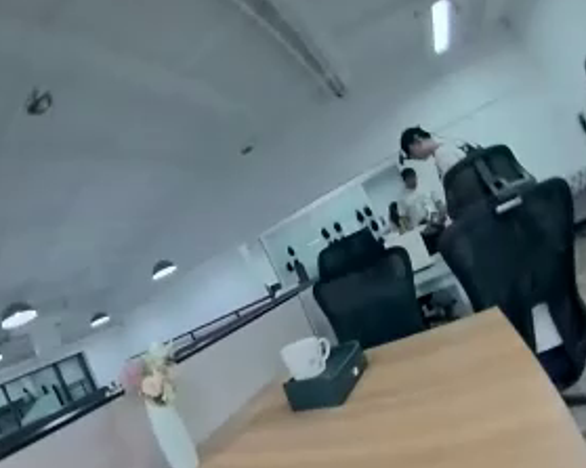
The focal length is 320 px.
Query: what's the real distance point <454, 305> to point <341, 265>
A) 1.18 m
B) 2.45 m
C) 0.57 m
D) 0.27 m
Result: C)
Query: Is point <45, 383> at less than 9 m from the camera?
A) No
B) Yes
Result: B)
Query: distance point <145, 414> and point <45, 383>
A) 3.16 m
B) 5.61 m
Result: B)
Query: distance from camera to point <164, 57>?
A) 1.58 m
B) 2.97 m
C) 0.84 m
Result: B)
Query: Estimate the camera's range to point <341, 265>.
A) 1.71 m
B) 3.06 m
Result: A)
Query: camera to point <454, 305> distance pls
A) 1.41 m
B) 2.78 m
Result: A)
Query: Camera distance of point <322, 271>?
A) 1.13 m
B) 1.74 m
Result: B)
